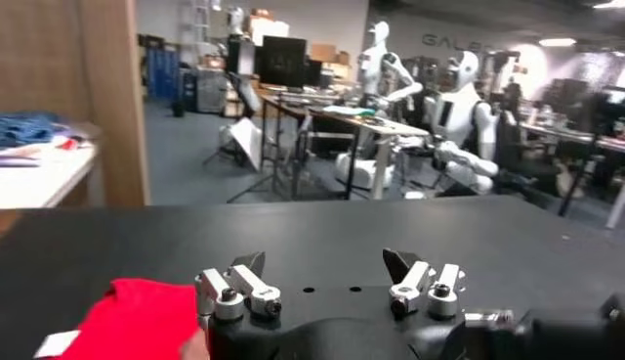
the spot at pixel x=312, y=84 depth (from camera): 13.7 feet
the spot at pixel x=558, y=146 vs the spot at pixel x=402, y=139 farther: The spot at pixel x=558, y=146
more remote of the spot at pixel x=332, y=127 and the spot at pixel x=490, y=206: The spot at pixel x=332, y=127
